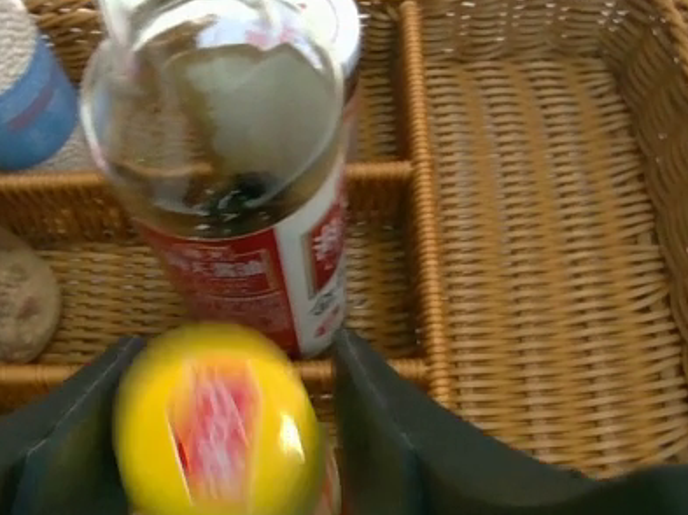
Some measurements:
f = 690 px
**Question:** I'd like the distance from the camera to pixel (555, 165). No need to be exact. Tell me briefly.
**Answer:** In this image, the depth of pixel (555, 165) is roughly 35 centimetres.

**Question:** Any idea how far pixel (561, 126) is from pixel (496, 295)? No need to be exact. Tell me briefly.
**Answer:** The direct distance between pixel (561, 126) and pixel (496, 295) works out to 10 centimetres.

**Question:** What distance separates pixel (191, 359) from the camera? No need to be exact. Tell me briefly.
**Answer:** From the viewpoint of this photo, pixel (191, 359) is 11 centimetres away.

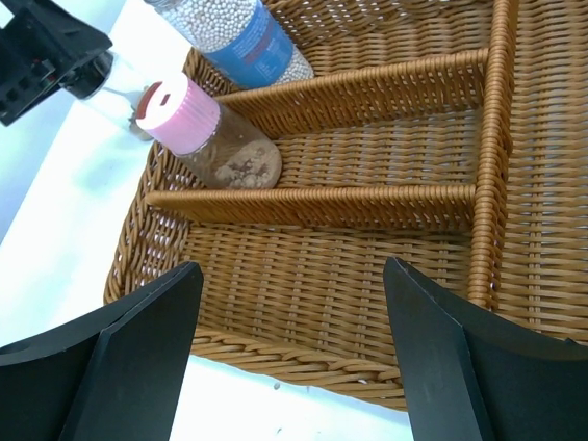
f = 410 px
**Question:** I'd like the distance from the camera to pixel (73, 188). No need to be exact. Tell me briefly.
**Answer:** In this image, the depth of pixel (73, 188) is roughly 55 centimetres.

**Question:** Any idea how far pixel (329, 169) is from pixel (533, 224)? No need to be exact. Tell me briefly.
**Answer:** The direct distance between pixel (329, 169) and pixel (533, 224) works out to 15 centimetres.

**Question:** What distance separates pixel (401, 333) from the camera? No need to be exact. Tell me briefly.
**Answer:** From the viewpoint of this photo, pixel (401, 333) is 12 centimetres away.

